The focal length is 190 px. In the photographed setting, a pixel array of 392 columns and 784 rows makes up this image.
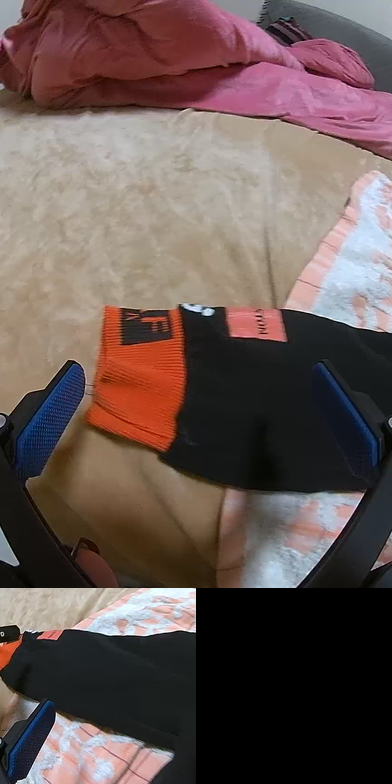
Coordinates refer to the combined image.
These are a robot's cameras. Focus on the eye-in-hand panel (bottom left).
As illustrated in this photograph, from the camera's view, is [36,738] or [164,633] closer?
[36,738]

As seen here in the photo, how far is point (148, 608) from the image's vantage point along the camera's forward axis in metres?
0.28

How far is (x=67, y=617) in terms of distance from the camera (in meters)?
0.34

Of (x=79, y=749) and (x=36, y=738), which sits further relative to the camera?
(x=79, y=749)

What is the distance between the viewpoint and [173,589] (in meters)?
0.32

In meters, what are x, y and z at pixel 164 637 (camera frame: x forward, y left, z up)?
(0.232, -0.084, 0.061)

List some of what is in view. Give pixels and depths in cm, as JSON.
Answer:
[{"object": "garment", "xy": [150, 674], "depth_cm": 21.3}]

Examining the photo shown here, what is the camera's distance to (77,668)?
249mm

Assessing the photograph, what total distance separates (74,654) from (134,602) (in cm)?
14.8

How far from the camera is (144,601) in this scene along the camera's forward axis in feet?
1.01

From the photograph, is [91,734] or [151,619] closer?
[91,734]

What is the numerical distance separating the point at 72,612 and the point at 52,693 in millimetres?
186

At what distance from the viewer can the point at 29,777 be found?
19.9 cm

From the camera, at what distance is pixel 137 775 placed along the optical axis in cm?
17.1

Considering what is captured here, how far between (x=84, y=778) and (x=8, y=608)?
1.455ft

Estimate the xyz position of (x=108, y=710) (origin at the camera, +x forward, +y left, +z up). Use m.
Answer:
(0.201, -0.010, -0.026)

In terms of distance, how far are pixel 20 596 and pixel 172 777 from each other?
0.53m

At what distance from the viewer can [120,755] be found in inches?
7.04
